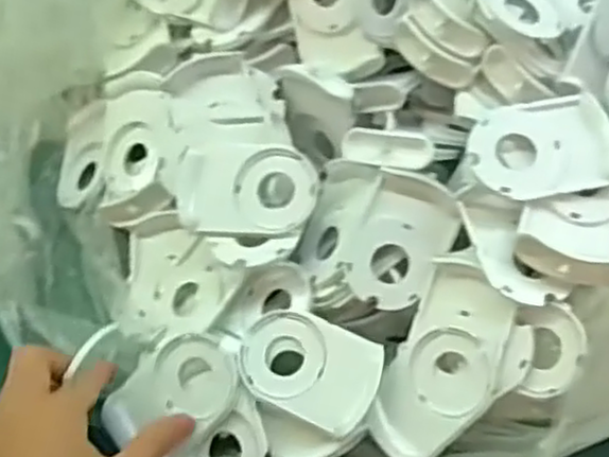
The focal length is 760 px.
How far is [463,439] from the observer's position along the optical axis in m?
0.429

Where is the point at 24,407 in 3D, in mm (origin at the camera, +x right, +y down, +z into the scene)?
(-147, 96, 431)

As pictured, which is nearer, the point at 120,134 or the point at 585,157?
the point at 585,157

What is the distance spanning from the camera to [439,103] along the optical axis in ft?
1.679

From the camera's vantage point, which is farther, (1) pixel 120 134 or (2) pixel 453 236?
(1) pixel 120 134

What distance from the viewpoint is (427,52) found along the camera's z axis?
1.528 ft

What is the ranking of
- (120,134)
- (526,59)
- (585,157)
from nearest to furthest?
(585,157) → (526,59) → (120,134)

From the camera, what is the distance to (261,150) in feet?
1.583

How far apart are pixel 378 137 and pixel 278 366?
149 millimetres

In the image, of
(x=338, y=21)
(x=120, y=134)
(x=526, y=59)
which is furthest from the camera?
(x=120, y=134)

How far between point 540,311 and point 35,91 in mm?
383

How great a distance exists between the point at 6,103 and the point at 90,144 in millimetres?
63

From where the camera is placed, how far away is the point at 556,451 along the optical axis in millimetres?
391

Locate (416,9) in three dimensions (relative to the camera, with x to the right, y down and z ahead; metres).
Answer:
(0.071, -0.136, 0.473)

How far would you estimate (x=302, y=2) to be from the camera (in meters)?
0.510

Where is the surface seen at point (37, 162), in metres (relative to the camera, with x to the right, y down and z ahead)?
(-0.203, -0.050, 0.629)

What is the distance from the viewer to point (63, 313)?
21.26 inches

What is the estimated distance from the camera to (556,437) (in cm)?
39.1

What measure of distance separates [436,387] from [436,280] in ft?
0.206

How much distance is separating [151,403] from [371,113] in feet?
0.749

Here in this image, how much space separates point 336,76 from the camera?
496 mm

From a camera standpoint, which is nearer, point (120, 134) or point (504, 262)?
point (504, 262)

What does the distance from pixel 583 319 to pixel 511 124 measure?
116mm
